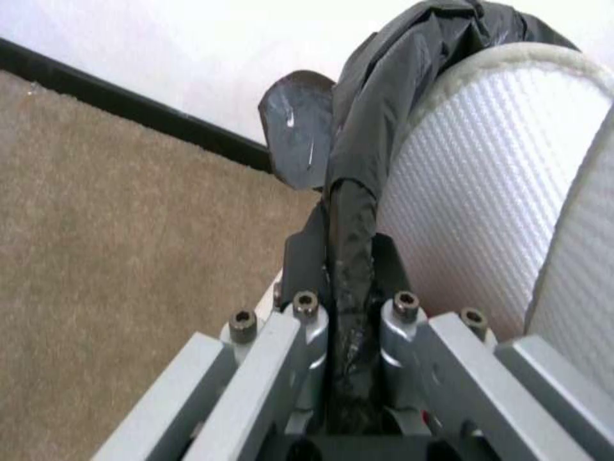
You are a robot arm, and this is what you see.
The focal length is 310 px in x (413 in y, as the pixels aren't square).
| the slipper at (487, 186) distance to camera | 14.2 centimeters |
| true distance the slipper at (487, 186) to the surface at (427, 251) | 3.8 centimeters |
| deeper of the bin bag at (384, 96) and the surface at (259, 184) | The surface at (259, 184) |
